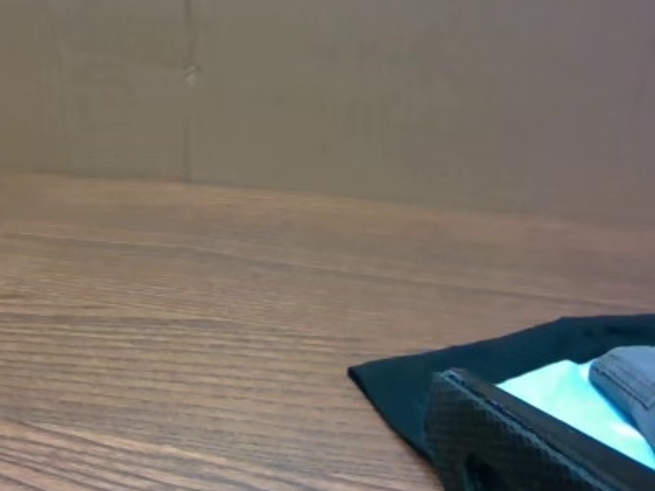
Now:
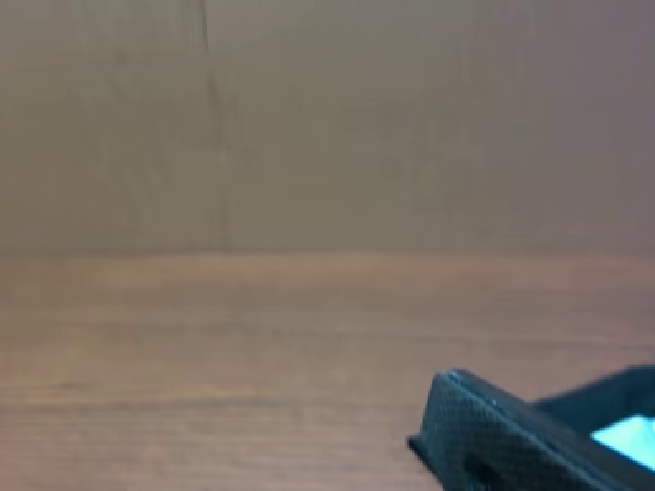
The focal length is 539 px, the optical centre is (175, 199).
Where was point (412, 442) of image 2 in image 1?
[354, 373]
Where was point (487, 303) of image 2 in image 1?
[437, 251]
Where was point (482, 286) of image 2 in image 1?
[433, 235]
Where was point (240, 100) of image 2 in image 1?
[216, 20]
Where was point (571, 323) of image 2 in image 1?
[514, 275]
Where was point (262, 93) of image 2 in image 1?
[239, 15]
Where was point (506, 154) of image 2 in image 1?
[476, 107]
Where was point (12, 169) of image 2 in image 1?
out of view
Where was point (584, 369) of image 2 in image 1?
[521, 317]
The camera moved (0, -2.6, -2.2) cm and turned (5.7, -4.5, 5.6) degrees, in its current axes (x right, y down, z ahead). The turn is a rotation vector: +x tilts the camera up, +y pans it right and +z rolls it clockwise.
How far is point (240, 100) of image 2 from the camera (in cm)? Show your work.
Same point in image 1: (216, 20)
Lens distortion: small
Without the rotation = (216, 20) rotated by (-5.7, 4.5, -5.6) degrees = (242, 72)
Disparity in y = 72 - 100 = -28 px
Pixels from centre = 72 - 199 = -127 px
Depth = (focal length * move down - pixels from centre * move ahead) / disparity = (539 * (-2.6) - (-127) * (-2.2)) / (-28) = (-1401.4 - 279.4) / (-28) = -1680.8 / (-28) = 60.0 cm
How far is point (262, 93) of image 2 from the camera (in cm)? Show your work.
Same point in image 1: (239, 15)
Lens distortion: small
Without the rotation = (239, 15) rotated by (-5.7, 4.5, -5.6) degrees = (264, 64)
Disparity in y = 64 - 93 = -29 px
Pixels from centre = 64 - 199 = -135 px
Depth = (focal length * move down - pixels from centre * move ahead) / disparity = (539 * (-2.6) - (-135) * (-2.2)) / (-29) = (-1401.4 - 297) / (-29) = -1698.4 / (-29) = 58.6 cm
